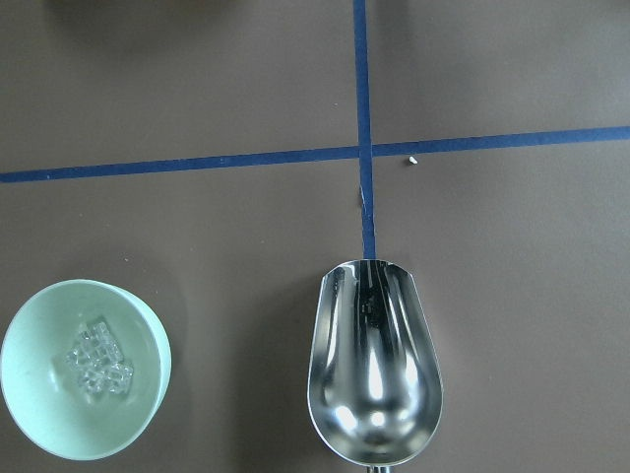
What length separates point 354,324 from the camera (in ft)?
1.143

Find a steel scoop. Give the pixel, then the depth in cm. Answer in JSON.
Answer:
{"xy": [373, 378], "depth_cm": 33.9}

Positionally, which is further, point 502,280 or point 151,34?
point 151,34

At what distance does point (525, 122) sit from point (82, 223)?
387 millimetres

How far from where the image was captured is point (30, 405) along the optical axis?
36.9 cm

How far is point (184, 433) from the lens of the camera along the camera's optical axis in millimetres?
389

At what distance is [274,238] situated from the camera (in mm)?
384

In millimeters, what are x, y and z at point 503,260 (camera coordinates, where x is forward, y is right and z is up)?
(358, 147, -20)

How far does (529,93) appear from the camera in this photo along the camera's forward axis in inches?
14.17

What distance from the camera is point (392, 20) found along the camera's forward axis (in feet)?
1.237

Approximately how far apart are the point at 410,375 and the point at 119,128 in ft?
1.062

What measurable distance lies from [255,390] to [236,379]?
0.060 ft

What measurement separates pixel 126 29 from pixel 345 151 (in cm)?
22.9

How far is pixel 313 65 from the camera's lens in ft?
1.262

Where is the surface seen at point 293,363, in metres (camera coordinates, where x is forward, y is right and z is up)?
(0.378, -0.019, -0.106)

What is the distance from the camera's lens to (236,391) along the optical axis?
1.260 ft

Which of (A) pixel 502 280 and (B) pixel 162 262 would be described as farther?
(B) pixel 162 262
